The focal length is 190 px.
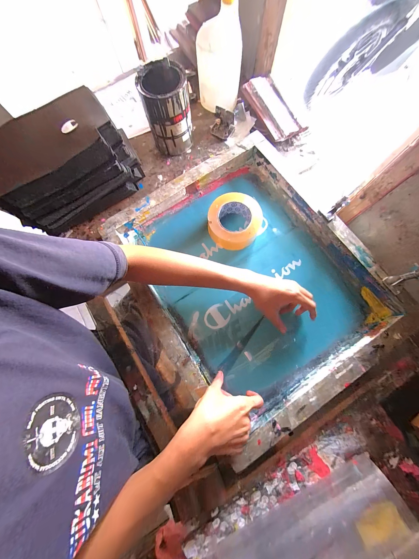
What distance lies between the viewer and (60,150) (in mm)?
396

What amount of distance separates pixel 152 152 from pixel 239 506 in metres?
0.82

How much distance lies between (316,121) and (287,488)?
1882 mm

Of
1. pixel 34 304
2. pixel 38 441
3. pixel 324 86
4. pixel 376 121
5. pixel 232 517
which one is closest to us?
pixel 38 441

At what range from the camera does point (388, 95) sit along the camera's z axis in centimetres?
121.2

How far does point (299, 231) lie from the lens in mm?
472

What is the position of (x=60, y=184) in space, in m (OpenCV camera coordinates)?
(-0.301, -0.191, 0.392)

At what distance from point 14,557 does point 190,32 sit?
1.01 m

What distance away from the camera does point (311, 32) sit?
0.82 meters

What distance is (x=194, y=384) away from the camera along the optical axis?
36.7 cm

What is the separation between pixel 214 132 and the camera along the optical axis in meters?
0.55

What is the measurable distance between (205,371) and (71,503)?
25.2 cm

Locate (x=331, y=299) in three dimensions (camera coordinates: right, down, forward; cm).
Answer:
(27.4, 4.4, 42.9)

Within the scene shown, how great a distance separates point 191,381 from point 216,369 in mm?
63

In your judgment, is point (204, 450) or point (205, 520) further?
point (205, 520)

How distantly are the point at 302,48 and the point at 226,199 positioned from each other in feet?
3.37

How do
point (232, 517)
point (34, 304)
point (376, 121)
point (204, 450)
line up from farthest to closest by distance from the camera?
point (376, 121), point (232, 517), point (204, 450), point (34, 304)

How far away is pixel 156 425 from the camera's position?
390mm

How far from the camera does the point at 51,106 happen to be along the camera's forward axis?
41.1 cm

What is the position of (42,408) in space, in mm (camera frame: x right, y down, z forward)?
(-171, 133, 197)

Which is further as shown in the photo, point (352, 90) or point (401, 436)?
point (352, 90)

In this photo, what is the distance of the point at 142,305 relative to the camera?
0.41 metres
